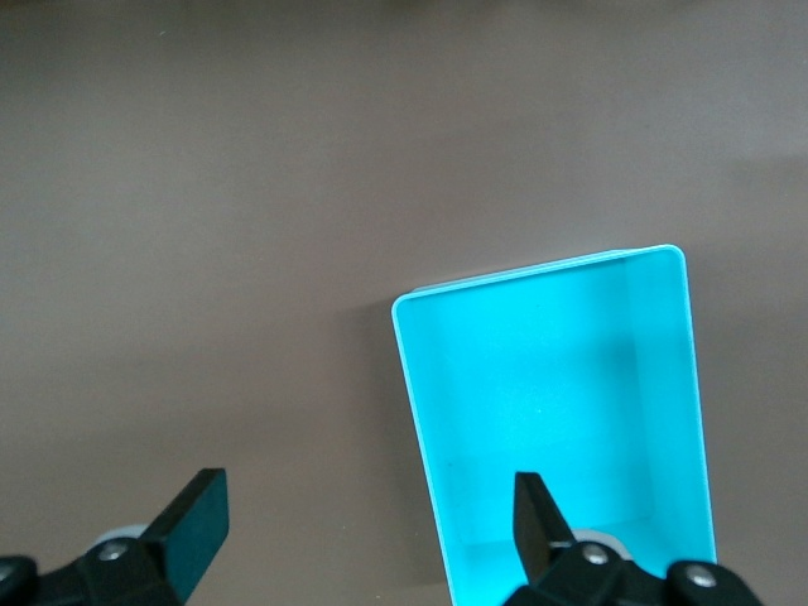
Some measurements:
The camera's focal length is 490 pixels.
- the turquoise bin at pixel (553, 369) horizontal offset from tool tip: right 17cm
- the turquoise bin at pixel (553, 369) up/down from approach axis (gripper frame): down 5cm
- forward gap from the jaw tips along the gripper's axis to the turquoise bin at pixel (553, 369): 34cm
